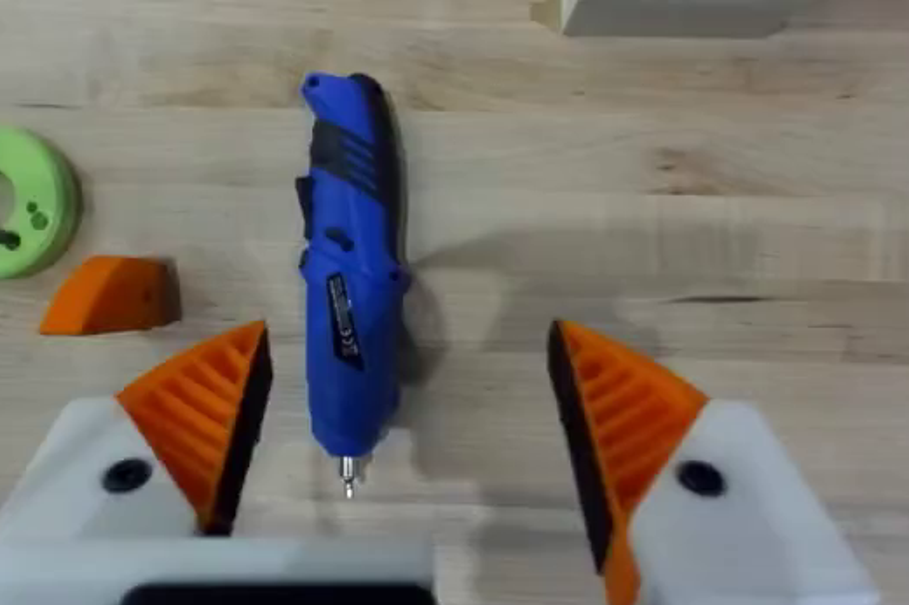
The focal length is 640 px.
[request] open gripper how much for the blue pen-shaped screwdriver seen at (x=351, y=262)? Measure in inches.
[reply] about 2.2 in
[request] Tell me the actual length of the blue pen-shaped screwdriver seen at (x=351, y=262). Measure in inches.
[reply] about 8.6 in
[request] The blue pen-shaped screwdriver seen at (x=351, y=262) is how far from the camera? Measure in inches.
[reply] about 12.9 in
